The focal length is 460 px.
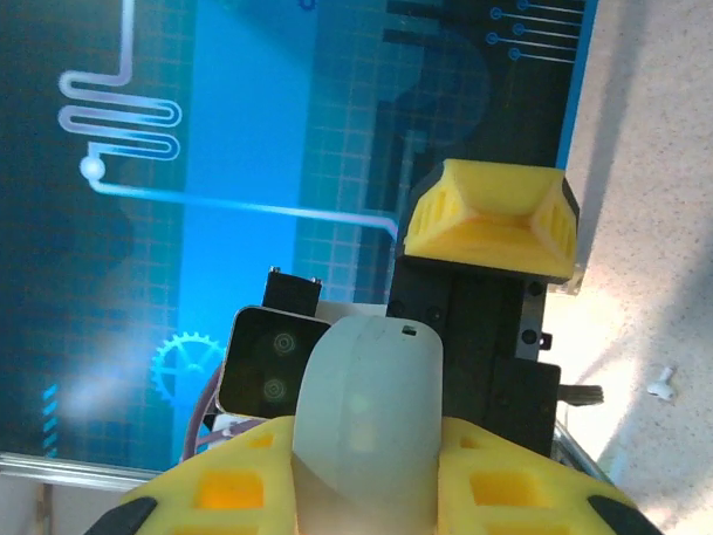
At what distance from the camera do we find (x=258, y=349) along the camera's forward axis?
0.174 metres

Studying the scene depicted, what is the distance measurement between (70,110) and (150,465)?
2.103ft

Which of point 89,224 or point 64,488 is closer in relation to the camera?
point 89,224

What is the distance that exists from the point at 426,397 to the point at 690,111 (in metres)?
0.485

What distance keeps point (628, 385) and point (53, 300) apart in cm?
88.2

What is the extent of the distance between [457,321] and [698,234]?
342mm

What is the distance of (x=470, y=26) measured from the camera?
72.1 centimetres

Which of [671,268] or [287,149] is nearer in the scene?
[671,268]

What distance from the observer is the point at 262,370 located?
0.173m

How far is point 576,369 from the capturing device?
22.47 inches

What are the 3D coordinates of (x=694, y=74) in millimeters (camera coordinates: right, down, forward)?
(318, -181, 424)

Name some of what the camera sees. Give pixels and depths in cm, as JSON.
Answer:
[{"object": "case", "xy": [368, 436], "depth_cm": 7.6}]

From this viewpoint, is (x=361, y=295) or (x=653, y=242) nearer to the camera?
(x=653, y=242)

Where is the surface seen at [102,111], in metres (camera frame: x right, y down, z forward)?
(-0.413, -0.253, 0.749)

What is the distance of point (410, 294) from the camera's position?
0.176 m

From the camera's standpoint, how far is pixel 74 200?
773 millimetres

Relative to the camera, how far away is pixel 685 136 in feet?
1.396

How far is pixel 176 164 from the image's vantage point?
762mm
